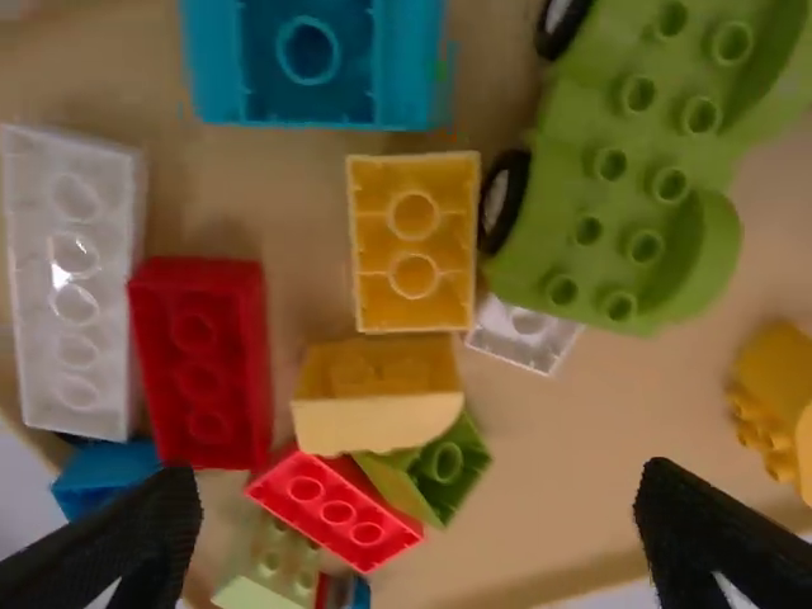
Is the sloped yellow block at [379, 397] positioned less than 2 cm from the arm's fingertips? nope
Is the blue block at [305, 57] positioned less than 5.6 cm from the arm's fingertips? nope
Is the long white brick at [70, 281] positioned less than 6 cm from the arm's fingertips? nope
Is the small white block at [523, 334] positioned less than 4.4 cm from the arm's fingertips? nope
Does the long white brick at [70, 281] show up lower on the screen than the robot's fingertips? nope
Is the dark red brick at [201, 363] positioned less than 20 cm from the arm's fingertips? yep
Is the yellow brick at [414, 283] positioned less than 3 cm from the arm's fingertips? nope
